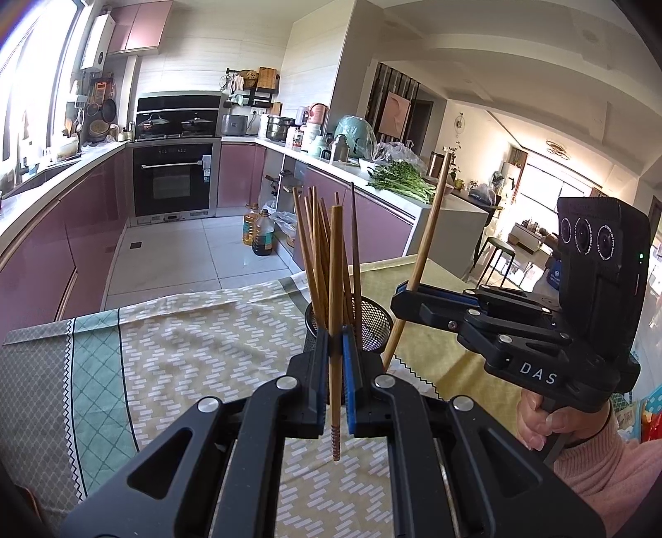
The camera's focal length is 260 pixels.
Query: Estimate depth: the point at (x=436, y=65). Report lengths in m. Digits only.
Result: 2.48
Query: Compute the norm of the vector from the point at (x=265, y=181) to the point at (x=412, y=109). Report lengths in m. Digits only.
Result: 3.09
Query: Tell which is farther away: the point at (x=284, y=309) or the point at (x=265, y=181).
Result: point at (x=265, y=181)
